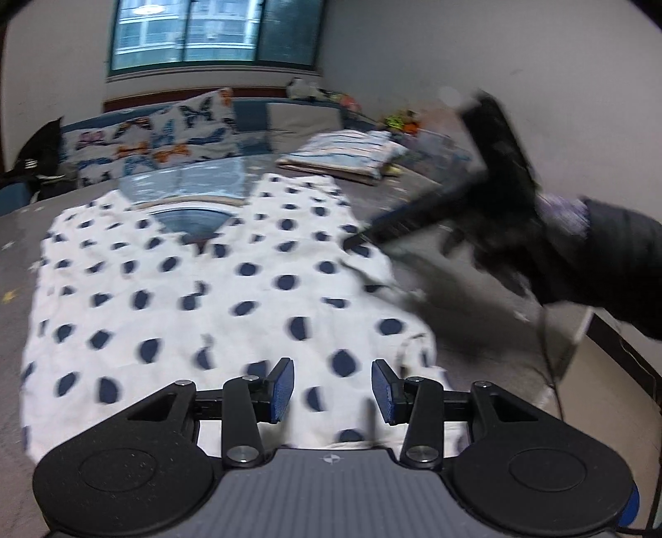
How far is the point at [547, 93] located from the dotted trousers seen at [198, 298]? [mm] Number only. 2018
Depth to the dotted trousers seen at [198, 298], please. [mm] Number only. 250
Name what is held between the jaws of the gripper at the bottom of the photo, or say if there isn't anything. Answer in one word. Nothing
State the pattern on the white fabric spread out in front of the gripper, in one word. Polka-dot
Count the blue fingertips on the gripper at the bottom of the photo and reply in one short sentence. There are two blue fingertips.
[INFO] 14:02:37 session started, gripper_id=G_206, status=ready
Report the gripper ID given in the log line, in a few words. Gripper ID G_206
